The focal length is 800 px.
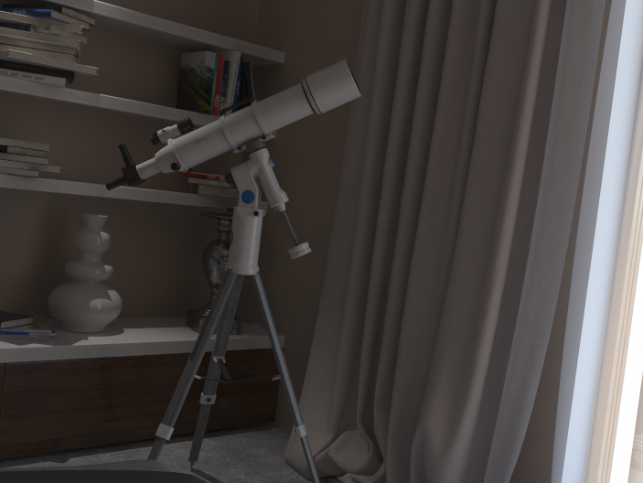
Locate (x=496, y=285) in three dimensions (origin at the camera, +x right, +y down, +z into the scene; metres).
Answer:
(0.51, 0.13, 2.34)

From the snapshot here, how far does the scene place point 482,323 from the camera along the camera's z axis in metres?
2.35

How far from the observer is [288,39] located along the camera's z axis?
11.5ft

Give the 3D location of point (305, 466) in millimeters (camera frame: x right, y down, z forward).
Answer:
(-53, 784, 2821)

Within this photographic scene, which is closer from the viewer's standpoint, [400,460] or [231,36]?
[400,460]

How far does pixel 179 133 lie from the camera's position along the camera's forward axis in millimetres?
2544

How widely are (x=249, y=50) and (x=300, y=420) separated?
5.44 feet

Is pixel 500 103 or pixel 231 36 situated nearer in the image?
pixel 500 103

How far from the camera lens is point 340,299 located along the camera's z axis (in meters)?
2.97

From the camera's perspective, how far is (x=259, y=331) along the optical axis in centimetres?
345

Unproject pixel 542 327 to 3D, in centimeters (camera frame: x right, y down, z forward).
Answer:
(64, 25, 230)

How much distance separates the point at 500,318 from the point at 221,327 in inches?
34.4

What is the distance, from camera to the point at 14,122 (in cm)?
304

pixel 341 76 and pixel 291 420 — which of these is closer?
pixel 341 76

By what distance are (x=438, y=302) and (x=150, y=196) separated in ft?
4.16

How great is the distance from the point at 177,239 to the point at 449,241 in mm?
1443

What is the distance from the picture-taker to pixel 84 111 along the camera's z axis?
3210mm

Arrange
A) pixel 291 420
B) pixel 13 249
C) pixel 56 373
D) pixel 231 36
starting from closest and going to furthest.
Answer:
pixel 56 373 < pixel 13 249 < pixel 291 420 < pixel 231 36

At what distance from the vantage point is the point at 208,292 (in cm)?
368

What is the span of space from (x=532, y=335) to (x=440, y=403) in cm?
35

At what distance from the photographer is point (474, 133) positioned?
253cm

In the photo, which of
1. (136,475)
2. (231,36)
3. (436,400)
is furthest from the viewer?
(231,36)

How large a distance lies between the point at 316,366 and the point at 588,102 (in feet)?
4.50
